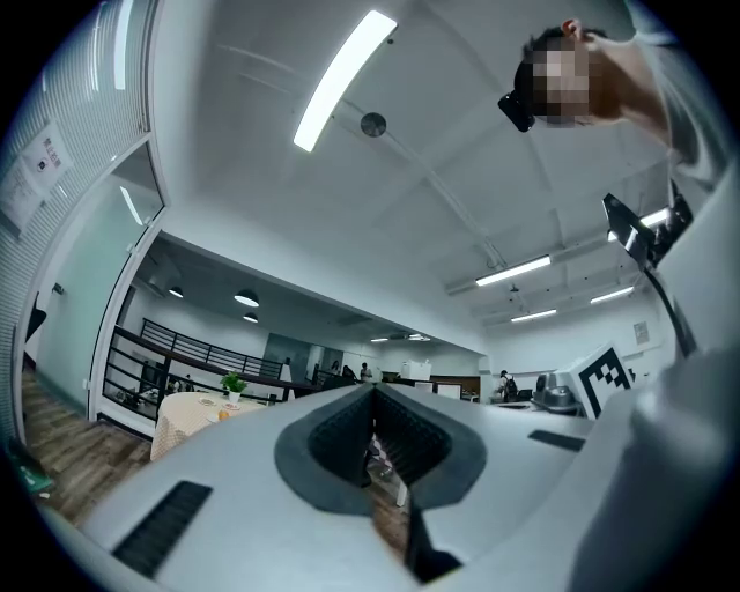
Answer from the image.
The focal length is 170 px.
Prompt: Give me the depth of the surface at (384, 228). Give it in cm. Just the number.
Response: 316.8

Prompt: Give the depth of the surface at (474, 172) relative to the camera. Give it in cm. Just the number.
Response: 197.1

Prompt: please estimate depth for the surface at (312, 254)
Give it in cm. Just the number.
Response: 235.2

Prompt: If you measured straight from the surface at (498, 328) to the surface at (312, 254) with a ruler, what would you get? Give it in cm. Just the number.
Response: 617.7

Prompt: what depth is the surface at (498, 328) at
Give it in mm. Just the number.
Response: 5197

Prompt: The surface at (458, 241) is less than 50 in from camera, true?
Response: No

